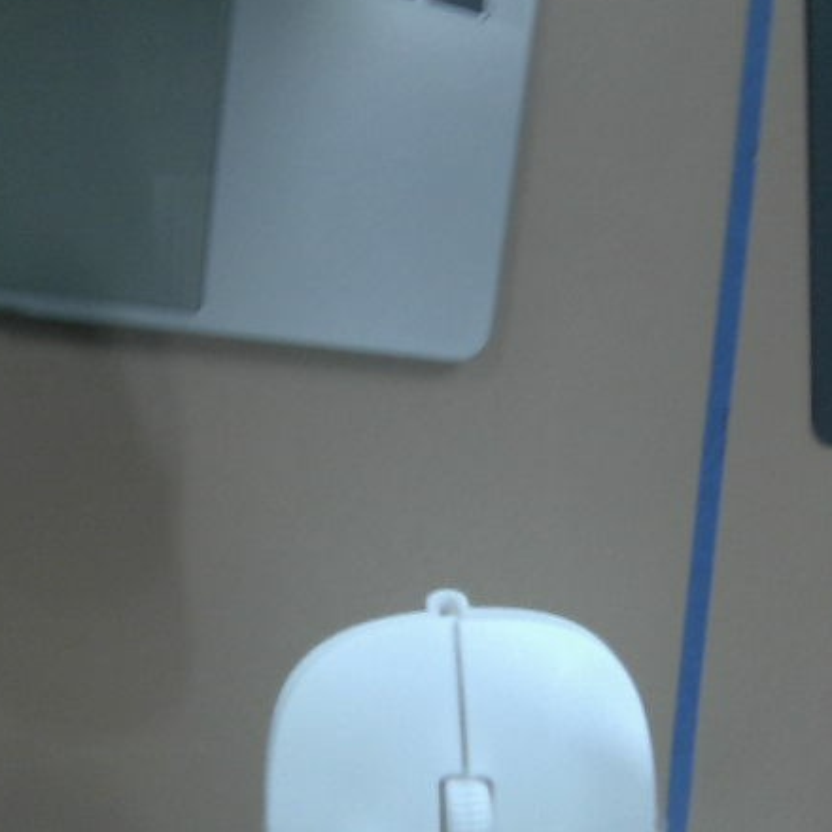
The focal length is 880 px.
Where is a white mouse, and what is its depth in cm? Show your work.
Location: (462, 751)
Opposite edges: (271, 742), (649, 742)
Size in pixels = 649 − 271 = 378 px
Physical size ≈ 5.3 cm
Depth = focal length × physical size ÷ size in pixels = 880 × 5.3 ÷ 378 = 12.3 cm
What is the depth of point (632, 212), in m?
0.28
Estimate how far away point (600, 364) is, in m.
0.28
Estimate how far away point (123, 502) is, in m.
0.23
